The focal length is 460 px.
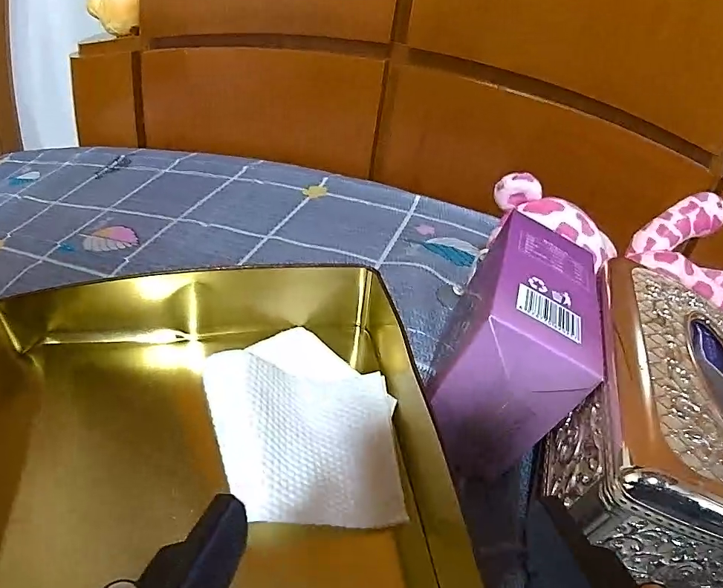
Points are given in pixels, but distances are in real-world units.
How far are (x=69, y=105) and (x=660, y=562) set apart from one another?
182.7 centimetres

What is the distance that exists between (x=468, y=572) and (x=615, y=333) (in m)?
0.127

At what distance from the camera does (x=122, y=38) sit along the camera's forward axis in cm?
57.1

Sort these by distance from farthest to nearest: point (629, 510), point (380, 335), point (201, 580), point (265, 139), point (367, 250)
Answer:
point (265, 139)
point (367, 250)
point (380, 335)
point (629, 510)
point (201, 580)

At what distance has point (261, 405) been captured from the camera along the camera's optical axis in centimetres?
23.0

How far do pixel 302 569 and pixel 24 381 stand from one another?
9.06 inches

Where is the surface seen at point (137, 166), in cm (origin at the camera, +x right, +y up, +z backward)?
(-29.5, 18.0, -54.3)

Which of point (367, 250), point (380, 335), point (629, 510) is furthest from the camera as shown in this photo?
point (367, 250)

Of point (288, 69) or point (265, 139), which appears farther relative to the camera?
point (265, 139)

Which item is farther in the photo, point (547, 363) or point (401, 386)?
point (401, 386)

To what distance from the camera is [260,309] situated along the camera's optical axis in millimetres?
294

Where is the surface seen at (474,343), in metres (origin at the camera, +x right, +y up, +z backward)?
(0.047, -0.020, -0.186)

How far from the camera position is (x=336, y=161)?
22.00 inches

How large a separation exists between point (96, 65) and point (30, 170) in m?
0.199

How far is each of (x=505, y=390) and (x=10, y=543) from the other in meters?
0.270

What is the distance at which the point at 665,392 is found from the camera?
0.150 m

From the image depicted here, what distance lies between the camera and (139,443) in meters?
0.226

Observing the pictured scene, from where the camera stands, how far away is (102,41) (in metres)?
0.595

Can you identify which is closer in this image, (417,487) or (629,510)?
(629,510)

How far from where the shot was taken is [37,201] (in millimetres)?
471

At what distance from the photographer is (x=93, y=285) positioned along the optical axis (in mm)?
261

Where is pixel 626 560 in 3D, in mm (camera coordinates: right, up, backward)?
(111, -106, -142)

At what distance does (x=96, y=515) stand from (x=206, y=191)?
1.209 feet
